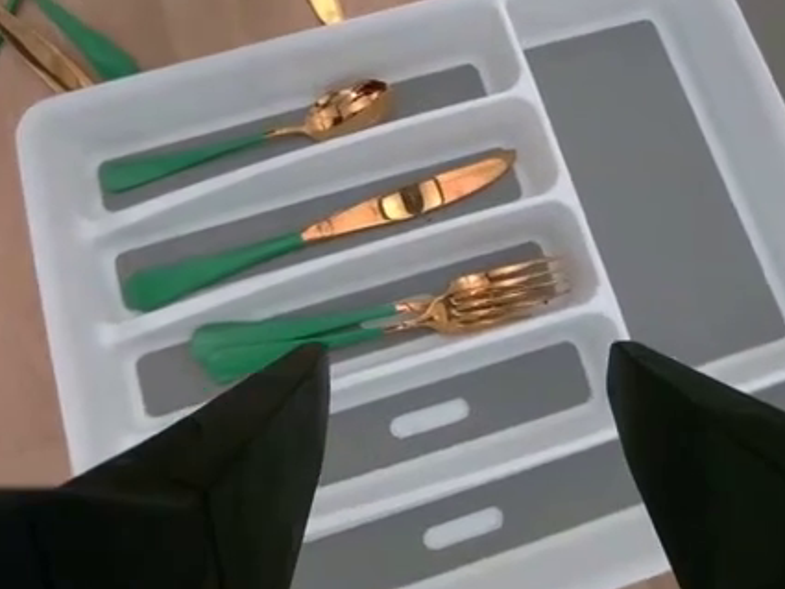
> An arrow in the image starts at the spoon located at (157, 168) and ends at the knife located at (327, 228). Ignoring vertical movement, which way does it point, left or right?
Right.
> If the photo were mistakenly rotated 180 degrees and then flipped top-to-bottom, which side of centre would the spoon located at (157, 168) be on, left or right?
Right.
